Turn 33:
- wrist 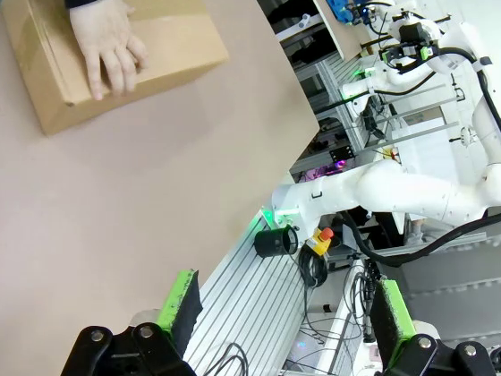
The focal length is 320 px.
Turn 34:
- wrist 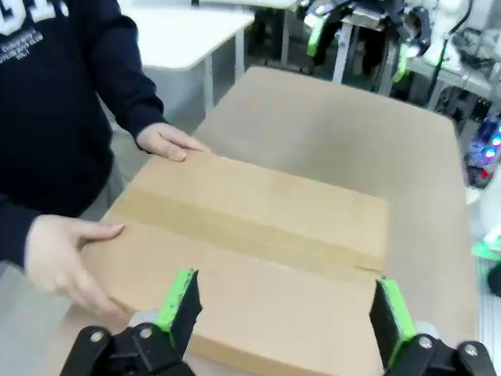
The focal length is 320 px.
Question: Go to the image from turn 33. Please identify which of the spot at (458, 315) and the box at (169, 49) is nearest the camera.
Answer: The box at (169, 49)

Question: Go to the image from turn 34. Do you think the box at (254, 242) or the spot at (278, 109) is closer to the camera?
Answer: The box at (254, 242)

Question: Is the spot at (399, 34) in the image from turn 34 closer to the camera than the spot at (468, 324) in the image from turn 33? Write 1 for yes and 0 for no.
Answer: 1

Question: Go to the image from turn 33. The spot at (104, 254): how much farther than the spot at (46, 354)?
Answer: Approximately 0.4 ft

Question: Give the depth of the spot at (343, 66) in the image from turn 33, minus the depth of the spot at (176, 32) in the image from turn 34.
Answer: 2.9 ft

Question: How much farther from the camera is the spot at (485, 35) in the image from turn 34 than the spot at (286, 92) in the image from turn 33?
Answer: 2.4 ft

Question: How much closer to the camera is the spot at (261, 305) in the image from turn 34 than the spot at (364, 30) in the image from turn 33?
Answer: 6.5 ft

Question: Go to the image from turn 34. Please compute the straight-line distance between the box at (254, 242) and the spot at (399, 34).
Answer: Approximately 0.9 ft

